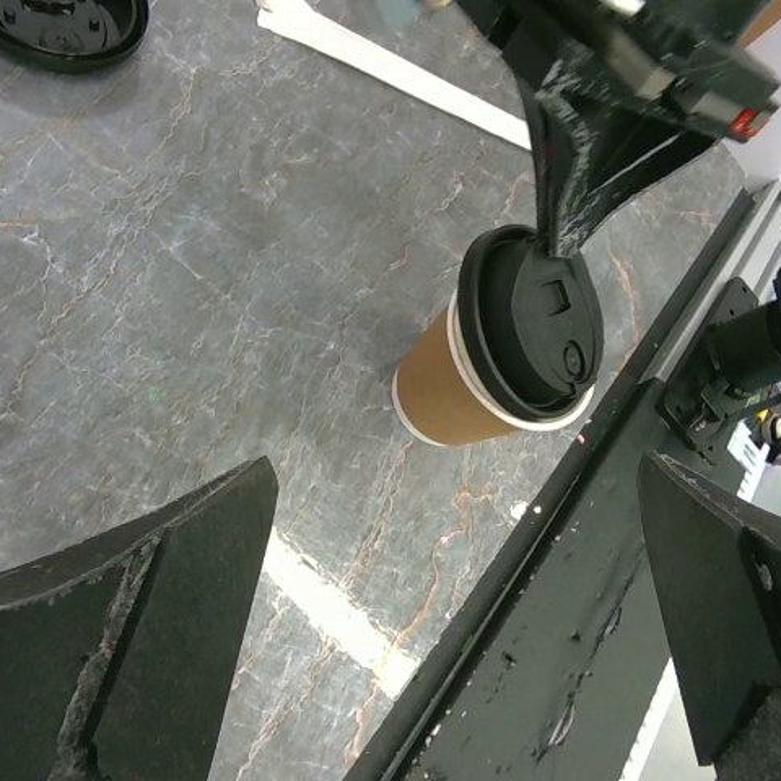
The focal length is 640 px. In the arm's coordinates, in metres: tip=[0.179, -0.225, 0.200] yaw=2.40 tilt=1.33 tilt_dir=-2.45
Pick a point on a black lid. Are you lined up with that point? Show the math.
Black lid: pixel (529, 309)
Going straight down, the gripper lands at: (258, 572)
Error right in the picture ≈ 0.066 m
Error up in the picture ≈ 0.093 m
Picture right, in the arm's axes = (cos(yaw), sin(yaw)) = (cos(2.40), sin(2.40)) = (-0.737, 0.675)
Picture up, in the arm's axes = (-sin(yaw), cos(yaw)) = (-0.675, -0.737)
Move = error right · picture right + error up · picture up = 0.066 · (-0.737, 0.675) + 0.093 · (-0.675, -0.737) = (-0.111, -0.024) m
Goal = tip + move = (0.179, -0.225) + (-0.111, -0.024) = (0.068, -0.249) m
Length of the move = √((-0.111)² + (-0.024)²) = 0.114 m
Lined up (within 0.02 m)? 0.114 ≥ 0.02, so no
